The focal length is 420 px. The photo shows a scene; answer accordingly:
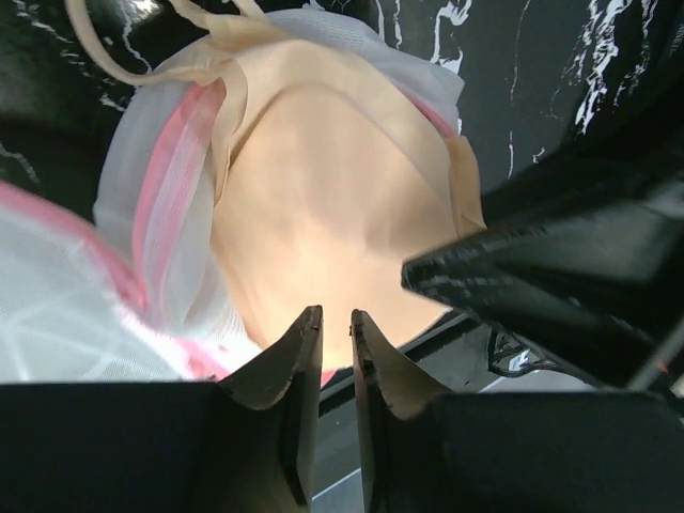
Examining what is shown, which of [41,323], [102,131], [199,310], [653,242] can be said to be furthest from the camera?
[41,323]

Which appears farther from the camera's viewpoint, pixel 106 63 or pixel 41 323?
pixel 41 323

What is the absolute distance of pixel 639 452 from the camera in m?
0.031

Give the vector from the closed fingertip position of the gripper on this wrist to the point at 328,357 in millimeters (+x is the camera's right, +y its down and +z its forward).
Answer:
(-5, 28, 53)

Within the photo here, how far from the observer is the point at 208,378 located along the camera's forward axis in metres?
0.188

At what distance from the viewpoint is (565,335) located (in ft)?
0.451

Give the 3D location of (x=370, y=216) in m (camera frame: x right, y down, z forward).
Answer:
(0.010, -0.016, 0.156)

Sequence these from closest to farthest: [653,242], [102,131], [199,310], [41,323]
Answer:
[653,242] < [199,310] < [102,131] < [41,323]

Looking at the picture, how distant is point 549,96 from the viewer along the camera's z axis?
277mm

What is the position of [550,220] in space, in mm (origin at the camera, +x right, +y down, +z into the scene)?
(59, -11, 118)

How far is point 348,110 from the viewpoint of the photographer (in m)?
0.132

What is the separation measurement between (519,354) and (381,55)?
0.409 m

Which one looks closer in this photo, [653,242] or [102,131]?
[653,242]

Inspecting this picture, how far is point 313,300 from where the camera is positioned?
0.181 meters

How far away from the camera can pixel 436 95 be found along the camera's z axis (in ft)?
0.502

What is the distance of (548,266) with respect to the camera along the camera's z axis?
128 millimetres

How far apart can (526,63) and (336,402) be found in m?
0.283

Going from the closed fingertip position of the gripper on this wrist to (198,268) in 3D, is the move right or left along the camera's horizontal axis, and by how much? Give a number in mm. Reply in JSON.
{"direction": "left", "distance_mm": 44}

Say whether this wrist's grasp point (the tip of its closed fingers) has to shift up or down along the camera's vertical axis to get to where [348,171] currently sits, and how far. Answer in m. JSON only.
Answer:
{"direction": "up", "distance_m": 0.050}

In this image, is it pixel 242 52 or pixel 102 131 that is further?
pixel 102 131

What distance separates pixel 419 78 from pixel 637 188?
0.079 m

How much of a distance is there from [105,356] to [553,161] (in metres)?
0.226

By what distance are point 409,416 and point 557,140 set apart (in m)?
0.322

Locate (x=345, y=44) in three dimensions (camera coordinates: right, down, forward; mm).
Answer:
(1, -68, 130)

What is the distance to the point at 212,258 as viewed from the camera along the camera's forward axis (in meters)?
0.137

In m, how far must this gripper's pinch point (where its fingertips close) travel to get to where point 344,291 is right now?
0.029

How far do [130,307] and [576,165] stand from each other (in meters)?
0.160
